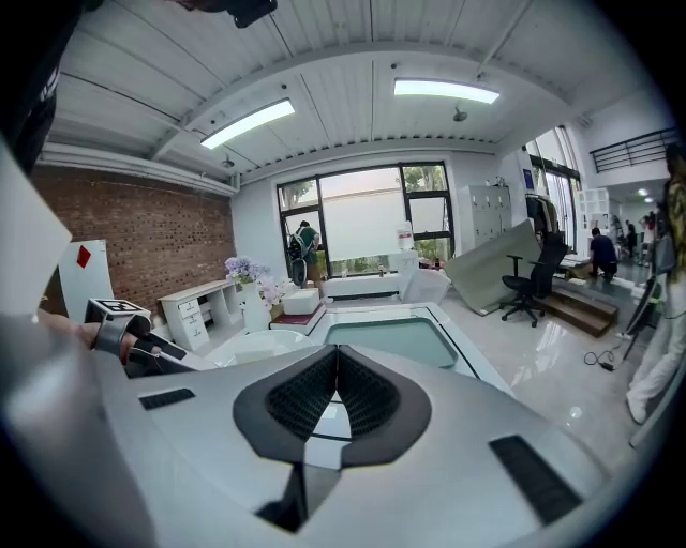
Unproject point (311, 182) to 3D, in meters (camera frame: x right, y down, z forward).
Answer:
(-0.610, -1.878, 3.199)

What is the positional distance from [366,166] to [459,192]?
1864 millimetres

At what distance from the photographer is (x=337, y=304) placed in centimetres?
290.7

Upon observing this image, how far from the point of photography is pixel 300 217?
11.024ft

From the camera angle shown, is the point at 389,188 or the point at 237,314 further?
the point at 389,188

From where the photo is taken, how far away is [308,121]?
182.7cm

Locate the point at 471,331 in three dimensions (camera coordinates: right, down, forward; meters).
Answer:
(1.499, 0.704, 1.487)

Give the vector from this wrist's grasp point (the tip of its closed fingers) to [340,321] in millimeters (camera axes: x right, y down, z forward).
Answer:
(9, 149, 504)

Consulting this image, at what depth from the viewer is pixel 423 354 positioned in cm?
35.5

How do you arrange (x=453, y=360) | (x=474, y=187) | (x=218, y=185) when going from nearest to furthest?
(x=453, y=360) → (x=474, y=187) → (x=218, y=185)

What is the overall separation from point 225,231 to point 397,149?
3.882m

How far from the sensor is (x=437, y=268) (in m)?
2.841

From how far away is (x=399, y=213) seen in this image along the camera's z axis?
3025 millimetres

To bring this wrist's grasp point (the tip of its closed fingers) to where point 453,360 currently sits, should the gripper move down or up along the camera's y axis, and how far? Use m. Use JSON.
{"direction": "down", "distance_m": 0.160}

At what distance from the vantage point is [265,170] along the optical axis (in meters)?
2.896

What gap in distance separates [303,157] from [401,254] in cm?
257.1

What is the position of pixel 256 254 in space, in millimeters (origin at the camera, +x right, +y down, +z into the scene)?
(-1845, -348, 3356)

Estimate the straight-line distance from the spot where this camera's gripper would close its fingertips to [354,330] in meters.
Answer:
0.455

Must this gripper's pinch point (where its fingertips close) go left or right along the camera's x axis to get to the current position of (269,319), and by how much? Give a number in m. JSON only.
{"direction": "left", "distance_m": 0.260}

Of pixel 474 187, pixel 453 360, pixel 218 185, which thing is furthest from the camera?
pixel 218 185

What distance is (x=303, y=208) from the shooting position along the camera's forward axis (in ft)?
10.807

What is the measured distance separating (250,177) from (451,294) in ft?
15.340

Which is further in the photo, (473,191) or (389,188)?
(389,188)

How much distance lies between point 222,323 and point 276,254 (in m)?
1.712

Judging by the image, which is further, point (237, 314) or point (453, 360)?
point (237, 314)

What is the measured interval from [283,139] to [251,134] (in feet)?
1.765

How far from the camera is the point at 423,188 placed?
2.863m
